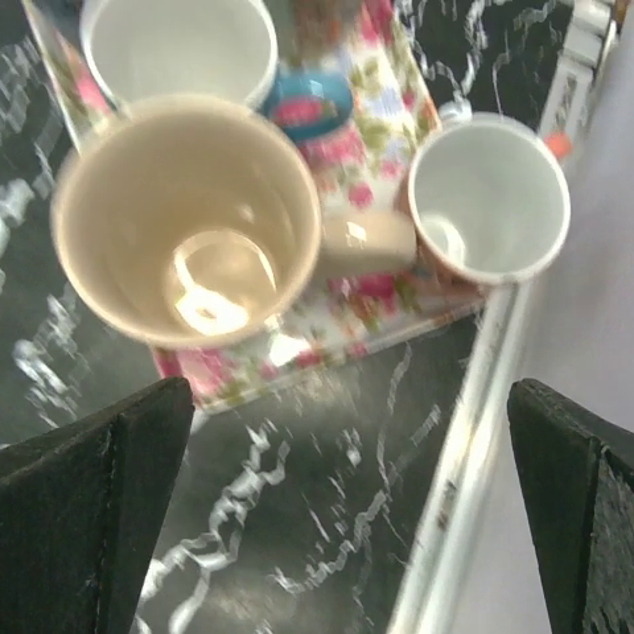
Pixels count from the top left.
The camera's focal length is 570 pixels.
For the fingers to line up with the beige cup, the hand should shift 9.4 cm left.
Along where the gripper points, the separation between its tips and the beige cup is 16.6 cm.
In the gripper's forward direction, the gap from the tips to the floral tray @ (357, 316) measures 14.7 cm.
